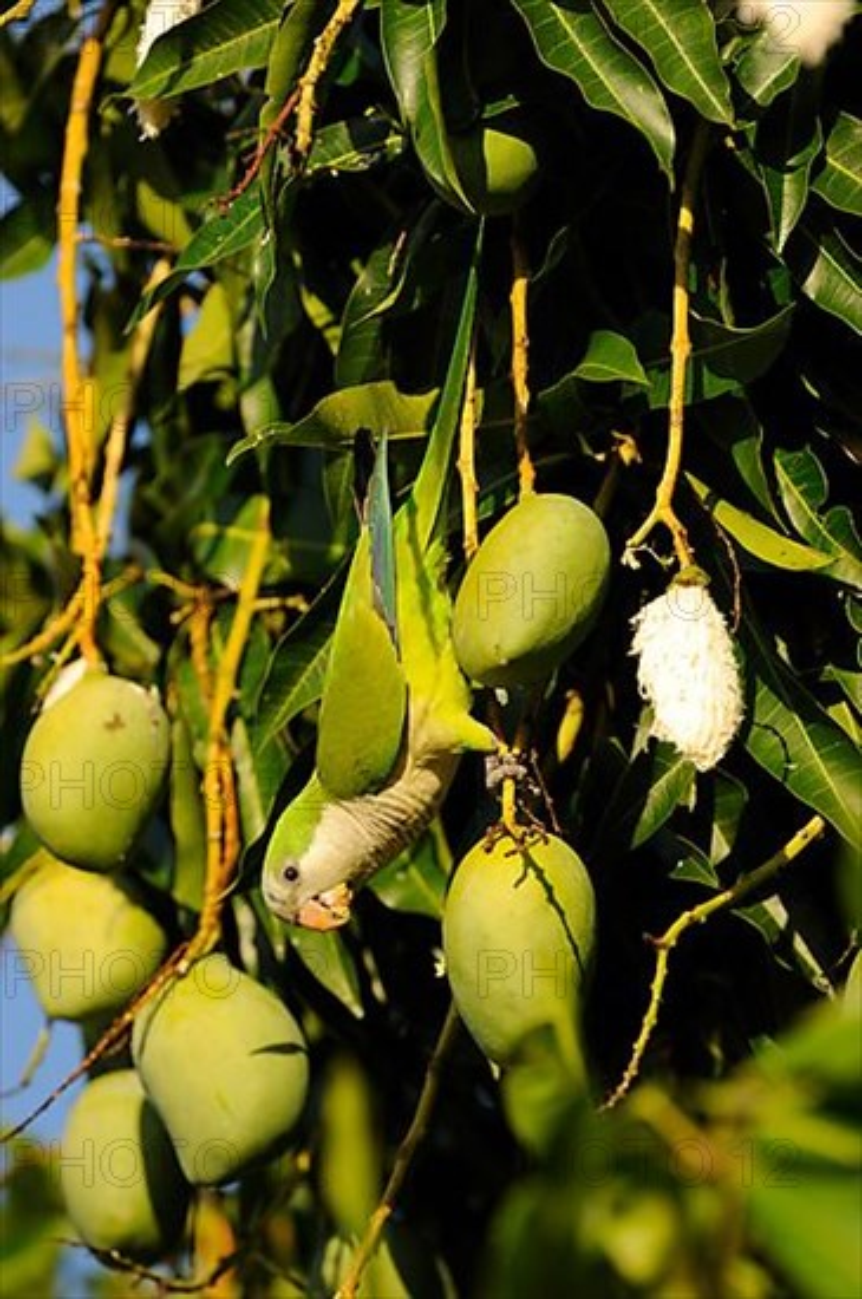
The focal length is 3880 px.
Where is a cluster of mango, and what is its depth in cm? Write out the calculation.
Location: (107, 957)
Endpoints: (74, 669), (178, 1236)
Apparent size = √((178 - 74)² + (1236 - 669)²) = 576 px
Physical size ≈ 26.4 cm
Distance = focal length · physical size / apparent size = 3880 · 26.4 / 576 = 177.8 cm
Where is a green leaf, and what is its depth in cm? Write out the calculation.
Location: (350, 419)
Endpoints: (232, 447), (435, 400)
Apparent size = √((435 - 232)² + (447 - 400)²) = 208 px
Physical size ≈ 9.0 cm
Distance = focal length · physical size / apparent size = 3880 · 9.0 / 208 = 167.9 cm
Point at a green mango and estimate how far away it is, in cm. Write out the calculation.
Location: (520, 945)
Endpoints: (511, 839), (516, 1056)
Apparent size = √((516 - 511)² + (1056 - 839)²) = 217 px
Physical size ≈ 8.5 cm
Distance = focal length · physical size / apparent size = 3880 · 8.5 / 217 = 152.0 cm
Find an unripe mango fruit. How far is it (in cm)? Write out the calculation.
Location: (220, 1068)
Endpoints: (204, 957), (239, 1172)
Apparent size = √((239 - 204)² + (1172 - 957)²) = 218 px
Physical size ≈ 9.8 cm
Distance = focal length · physical size / apparent size = 3880 · 9.8 / 218 = 174.4 cm
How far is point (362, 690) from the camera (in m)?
1.565
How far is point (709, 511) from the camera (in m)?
1.646
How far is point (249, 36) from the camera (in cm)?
172.6
